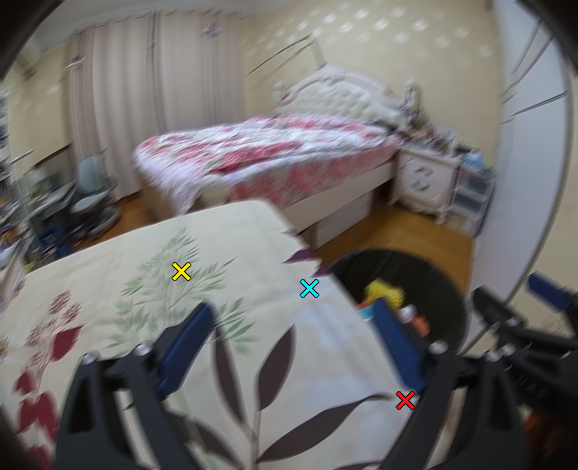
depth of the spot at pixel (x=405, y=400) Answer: 14cm
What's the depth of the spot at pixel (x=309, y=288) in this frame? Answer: 26cm
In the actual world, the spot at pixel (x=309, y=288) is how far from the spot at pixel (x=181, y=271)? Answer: 18cm
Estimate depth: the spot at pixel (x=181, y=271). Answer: 28cm
